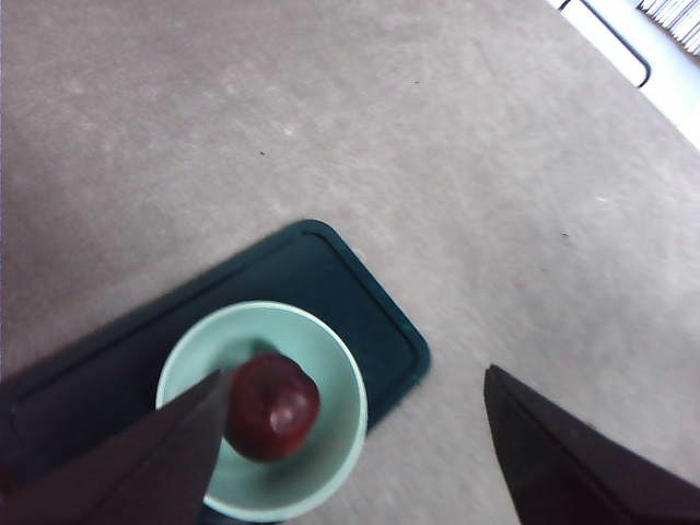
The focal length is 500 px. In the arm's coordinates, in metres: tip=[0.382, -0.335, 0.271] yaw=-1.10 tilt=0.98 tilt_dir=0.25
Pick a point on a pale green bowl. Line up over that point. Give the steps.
Pale green bowl: pixel (248, 491)
Spot straight below the gripper: (255, 499)
Offset right in the picture ≈ -0.001 m
Offset up in the picture ≈ 0.006 m
Picture right, in the arm's axes = (cos(yaw), sin(yaw)) = (cos(-1.10), sin(-1.10)) = (0.454, -0.891)
Picture up, in the arm's axes = (-sin(yaw), cos(yaw)) = (0.891, 0.454)
Move = offset right × picture right + offset up × picture up = -0.001 × (0.454, -0.891) + 0.006 × (0.891, 0.454) = (0.005, 0.004) m
Goal = tip + move = (0.382, -0.335) + (0.005, 0.004) = (0.387, -0.331) m
Length of the move = √(0.005² + 0.004²) = 0.006 m
Already lined up (within 0.02 m)? 0.006 < 0.02, so yes
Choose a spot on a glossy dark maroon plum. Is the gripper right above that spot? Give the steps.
Glossy dark maroon plum: pixel (273, 398)
Spot straight below the gripper: (255, 499)
Offset right in the picture ≈ 0.003 m
Offset up in the picture ≈ 0.051 m
Picture right, in the arm's axes = (cos(yaw), sin(yaw)) = (cos(-1.10), sin(-1.10)) = (0.454, -0.891)
Picture up, in the arm's axes = (-sin(yaw), cos(yaw)) = (0.891, 0.454)
Move = offset right × picture right + offset up × picture up = 0.003 × (0.454, -0.891) + 0.051 × (0.891, 0.454) = (0.047, 0.020) m
Goal = tip + move = (0.382, -0.335) + (0.047, 0.020) = (0.429, -0.315) m
Length of the move = √(0.047² + 0.020²) = 0.051 m
Lined up (within 0.02 m)? 0.051 ≥ 0.02, so no
